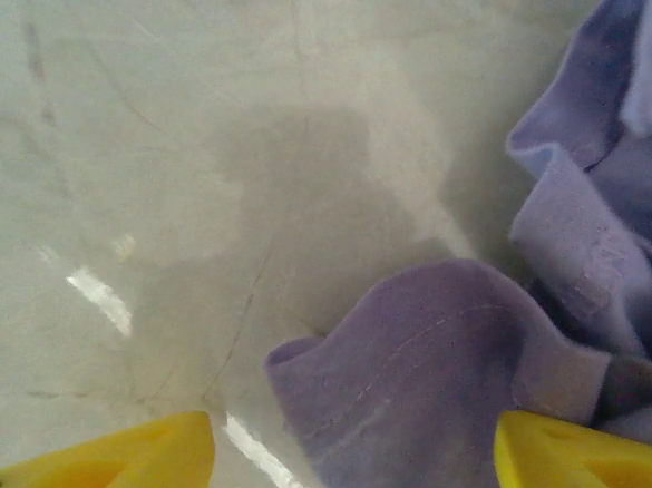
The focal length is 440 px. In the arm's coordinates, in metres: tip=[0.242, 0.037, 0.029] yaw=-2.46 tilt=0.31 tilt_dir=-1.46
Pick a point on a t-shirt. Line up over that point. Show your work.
T-shirt: pixel (424, 368)
Where the gripper would land: (353, 434)
Error right in the image ~ 0.015 m
Error up in the image ~ 0.015 m
Image right, in the arm's axes = (cos(yaw), sin(yaw)) = (cos(-2.46), sin(-2.46)) = (-0.777, -0.630)
Image up, in the arm's axes = (-sin(yaw), cos(yaw)) = (0.630, -0.777)
Move = error right * image right + error up * image up = 0.015 * (-0.777, -0.630) + 0.015 * (0.630, -0.777) = (-0.002, -0.021) m
Goal = tip + move = (0.242, 0.037) + (-0.002, -0.021) = (0.240, 0.016) m
Distance to move = sqrt((-0.002)**2 + (-0.021)**2) = 0.021 m
Already lined up (within 0.02 m)? 0.021 >= 0.02, so no
